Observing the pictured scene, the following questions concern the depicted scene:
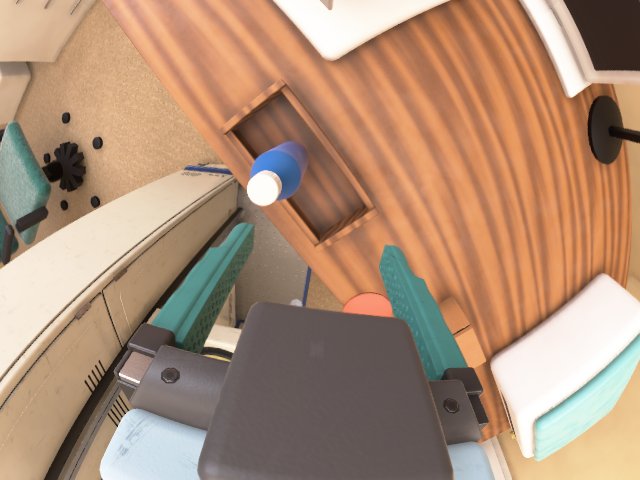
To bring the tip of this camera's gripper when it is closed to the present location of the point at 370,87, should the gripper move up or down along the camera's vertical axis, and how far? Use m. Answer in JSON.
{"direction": "up", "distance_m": 0.229}

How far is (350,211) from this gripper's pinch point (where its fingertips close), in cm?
26.5

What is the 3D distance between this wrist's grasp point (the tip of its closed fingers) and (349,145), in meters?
0.273

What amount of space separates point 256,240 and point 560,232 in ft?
3.483

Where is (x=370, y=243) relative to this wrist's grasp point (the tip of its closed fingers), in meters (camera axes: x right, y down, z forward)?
(0.087, 0.002, 0.292)

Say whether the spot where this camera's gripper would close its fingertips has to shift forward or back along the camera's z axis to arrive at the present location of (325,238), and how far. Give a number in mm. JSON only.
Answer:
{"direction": "forward", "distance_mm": 241}

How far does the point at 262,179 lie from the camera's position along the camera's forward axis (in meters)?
0.206

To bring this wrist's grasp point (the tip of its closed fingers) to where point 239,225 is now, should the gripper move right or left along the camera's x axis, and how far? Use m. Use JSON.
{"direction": "left", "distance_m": 0.047}

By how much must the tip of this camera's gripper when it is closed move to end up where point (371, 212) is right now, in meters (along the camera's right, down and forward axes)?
(0.074, -0.043, 0.214)

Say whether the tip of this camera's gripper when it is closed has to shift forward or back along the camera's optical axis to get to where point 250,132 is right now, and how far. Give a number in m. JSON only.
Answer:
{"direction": "forward", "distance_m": 0.207}

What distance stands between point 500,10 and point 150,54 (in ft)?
1.980

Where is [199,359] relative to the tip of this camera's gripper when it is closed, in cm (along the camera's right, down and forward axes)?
(-2.8, 2.5, -11.2)

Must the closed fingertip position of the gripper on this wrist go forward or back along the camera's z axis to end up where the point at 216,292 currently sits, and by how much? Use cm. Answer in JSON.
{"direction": "back", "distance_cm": 6.5}

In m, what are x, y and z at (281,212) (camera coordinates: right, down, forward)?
(-0.063, -0.045, 0.440)

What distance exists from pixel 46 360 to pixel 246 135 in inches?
16.44

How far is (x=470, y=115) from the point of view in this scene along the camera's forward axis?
36.3 cm

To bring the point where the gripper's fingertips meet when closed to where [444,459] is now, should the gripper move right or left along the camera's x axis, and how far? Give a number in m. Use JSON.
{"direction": "right", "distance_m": 0.017}

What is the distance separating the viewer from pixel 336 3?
0.274 m

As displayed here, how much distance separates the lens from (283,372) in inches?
1.38

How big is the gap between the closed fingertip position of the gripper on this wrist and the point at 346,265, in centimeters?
31.7
